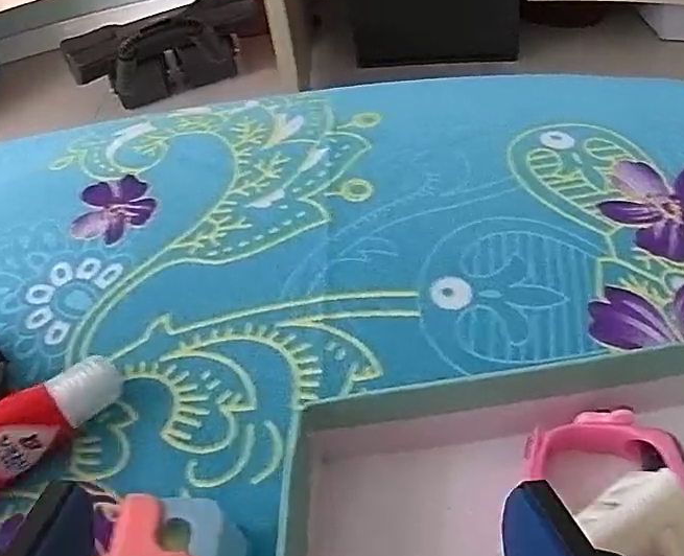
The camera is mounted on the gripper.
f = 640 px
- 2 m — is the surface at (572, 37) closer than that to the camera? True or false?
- True
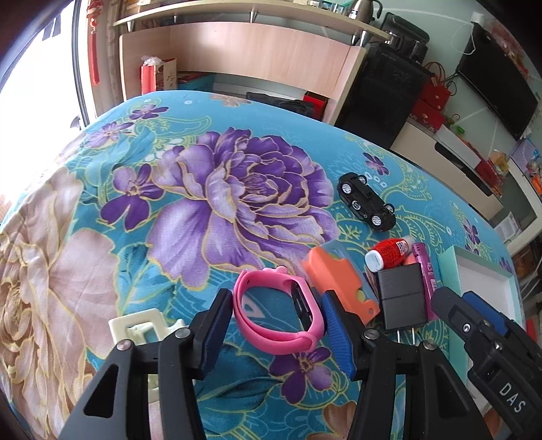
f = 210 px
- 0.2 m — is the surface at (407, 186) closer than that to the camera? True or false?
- False
